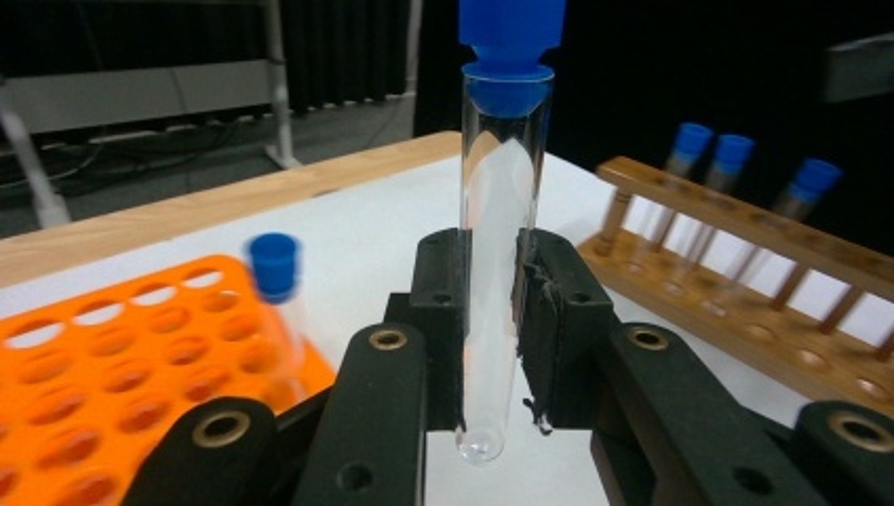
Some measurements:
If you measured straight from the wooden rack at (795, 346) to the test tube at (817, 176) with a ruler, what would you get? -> around 116 mm
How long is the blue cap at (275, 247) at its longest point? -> around 23 mm
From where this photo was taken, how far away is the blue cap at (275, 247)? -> around 145 mm
